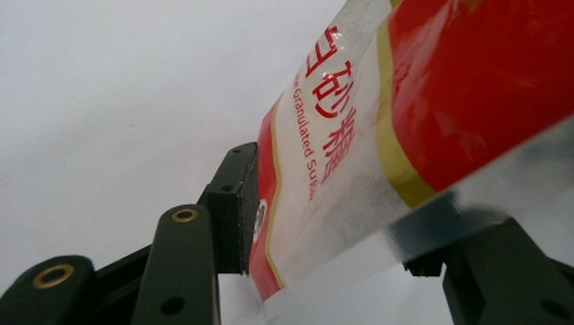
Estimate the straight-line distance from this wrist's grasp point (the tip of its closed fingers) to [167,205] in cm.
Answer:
11.0

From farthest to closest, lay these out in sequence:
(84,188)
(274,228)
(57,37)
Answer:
(57,37)
(84,188)
(274,228)

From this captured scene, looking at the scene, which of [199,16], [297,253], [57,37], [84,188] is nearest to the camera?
[297,253]

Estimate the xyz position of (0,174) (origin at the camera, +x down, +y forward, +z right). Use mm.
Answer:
(6, 163, -160)

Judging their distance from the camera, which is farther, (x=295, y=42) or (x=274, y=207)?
(x=295, y=42)

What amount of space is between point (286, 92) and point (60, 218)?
0.464ft

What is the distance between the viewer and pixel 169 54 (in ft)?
0.79

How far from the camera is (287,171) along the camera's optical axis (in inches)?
5.04

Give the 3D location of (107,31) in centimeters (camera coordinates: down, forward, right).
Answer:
(-10.6, 23.6, -14.5)

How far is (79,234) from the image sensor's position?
0.16 m

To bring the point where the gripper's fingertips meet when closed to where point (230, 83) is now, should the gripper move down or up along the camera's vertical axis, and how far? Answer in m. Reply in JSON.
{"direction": "up", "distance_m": 0.068}

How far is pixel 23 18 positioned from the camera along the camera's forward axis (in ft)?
0.72

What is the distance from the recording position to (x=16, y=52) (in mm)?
205

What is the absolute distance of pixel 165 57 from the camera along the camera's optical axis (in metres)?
0.24

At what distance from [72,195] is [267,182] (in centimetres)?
11.6

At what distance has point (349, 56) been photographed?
0.09 metres

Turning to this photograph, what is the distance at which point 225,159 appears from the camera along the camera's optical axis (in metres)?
0.10

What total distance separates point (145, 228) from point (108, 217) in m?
0.02

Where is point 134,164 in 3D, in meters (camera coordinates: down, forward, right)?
(0.001, 0.187, -0.097)

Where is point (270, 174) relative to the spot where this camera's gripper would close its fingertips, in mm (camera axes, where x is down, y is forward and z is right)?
(4, 32, -18)

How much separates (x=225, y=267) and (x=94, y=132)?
0.16 metres

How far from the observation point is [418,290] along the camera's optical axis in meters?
0.20

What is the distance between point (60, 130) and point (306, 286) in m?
0.18

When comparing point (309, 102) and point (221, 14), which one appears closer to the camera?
point (309, 102)

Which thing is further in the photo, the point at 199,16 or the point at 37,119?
the point at 199,16

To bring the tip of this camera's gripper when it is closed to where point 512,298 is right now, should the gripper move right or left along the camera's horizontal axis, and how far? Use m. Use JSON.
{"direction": "right", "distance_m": 0.029}

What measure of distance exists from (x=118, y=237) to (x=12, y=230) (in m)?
0.05
